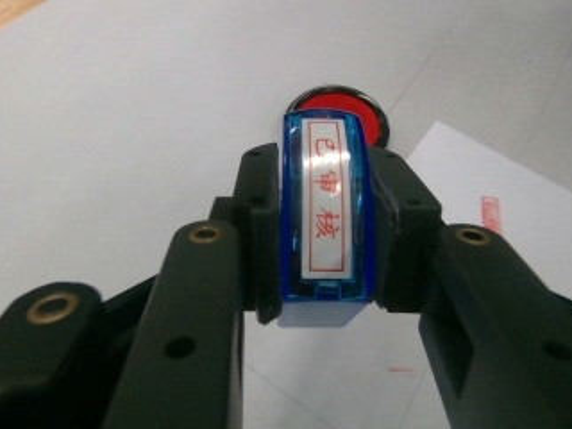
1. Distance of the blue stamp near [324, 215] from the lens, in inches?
3.7 in or so.
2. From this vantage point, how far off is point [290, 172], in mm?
I'd estimate 97 mm.
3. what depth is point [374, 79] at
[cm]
Roughly 29.0 cm.
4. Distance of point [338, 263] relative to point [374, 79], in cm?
approx 23.3 cm
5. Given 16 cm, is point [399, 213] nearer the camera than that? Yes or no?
yes
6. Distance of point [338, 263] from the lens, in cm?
I'd estimate 9.2 cm.
